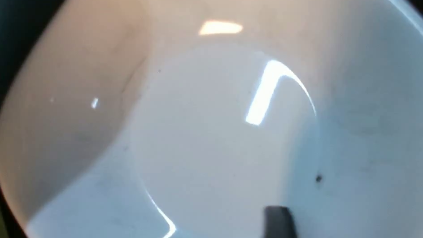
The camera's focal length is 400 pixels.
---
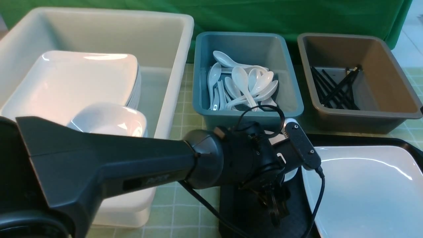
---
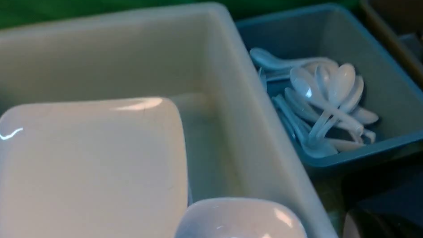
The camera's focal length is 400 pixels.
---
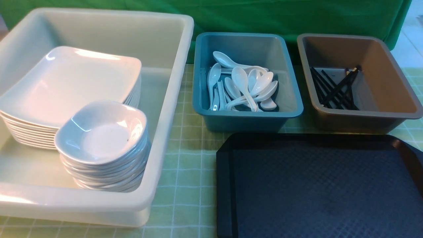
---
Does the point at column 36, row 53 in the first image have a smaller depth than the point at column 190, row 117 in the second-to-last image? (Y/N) Y
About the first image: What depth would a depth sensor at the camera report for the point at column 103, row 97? about 14 cm
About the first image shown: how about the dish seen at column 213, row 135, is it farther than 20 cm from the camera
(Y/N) N
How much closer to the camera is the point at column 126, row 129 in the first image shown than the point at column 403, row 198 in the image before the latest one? 42 cm
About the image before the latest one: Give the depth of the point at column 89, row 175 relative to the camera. about 49 cm
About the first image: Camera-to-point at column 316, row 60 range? about 12 cm
